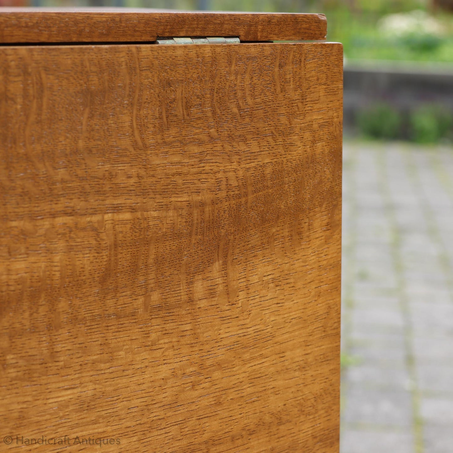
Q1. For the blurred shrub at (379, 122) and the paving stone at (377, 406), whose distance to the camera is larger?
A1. The blurred shrub, by depth.

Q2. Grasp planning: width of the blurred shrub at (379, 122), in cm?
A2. It's about 22.9 centimeters across.

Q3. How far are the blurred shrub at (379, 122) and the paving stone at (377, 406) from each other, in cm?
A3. About 251.3 centimeters.

